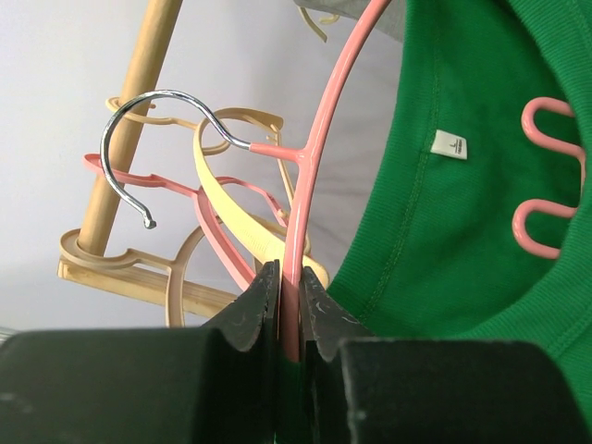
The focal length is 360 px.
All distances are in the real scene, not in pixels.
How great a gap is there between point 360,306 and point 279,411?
0.062 meters

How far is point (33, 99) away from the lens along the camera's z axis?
55.6cm

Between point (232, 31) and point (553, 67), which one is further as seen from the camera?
point (232, 31)

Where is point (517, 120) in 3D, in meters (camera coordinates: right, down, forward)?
(0.112, -0.053, 0.181)

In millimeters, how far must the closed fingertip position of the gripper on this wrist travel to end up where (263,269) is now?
20

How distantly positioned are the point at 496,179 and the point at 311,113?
51.1 cm

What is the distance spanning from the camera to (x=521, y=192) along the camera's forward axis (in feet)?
0.590

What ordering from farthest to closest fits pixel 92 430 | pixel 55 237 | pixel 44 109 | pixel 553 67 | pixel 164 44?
pixel 55 237, pixel 44 109, pixel 164 44, pixel 553 67, pixel 92 430

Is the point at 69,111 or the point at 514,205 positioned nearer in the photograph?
the point at 514,205

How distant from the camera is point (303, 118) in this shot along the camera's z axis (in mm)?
648

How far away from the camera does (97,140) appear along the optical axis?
0.587 m

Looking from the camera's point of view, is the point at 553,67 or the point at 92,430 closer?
the point at 92,430

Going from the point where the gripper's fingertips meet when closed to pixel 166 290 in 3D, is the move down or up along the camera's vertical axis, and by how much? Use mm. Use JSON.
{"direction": "down", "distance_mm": 52}

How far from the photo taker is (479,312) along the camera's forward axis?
0.167 metres

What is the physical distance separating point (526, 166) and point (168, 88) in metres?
0.559

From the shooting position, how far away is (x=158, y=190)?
625mm

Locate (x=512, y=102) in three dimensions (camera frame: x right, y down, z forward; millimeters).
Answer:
(109, -62, 180)

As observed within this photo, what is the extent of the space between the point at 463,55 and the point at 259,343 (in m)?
0.172

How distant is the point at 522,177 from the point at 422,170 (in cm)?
6.2

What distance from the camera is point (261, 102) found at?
62.6 centimetres

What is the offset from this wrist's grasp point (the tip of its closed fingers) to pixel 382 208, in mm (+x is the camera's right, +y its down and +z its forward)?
(38, -26, 5)

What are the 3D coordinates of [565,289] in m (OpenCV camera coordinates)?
(0.113, 0.027, 0.150)

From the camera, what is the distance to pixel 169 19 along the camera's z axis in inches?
13.34

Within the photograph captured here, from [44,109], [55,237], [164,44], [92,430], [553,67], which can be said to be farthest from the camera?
[55,237]

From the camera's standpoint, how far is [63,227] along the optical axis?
1.993 feet

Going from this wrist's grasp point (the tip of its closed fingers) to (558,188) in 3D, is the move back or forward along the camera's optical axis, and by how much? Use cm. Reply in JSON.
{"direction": "forward", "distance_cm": 3.1}

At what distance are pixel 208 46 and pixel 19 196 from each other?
394mm
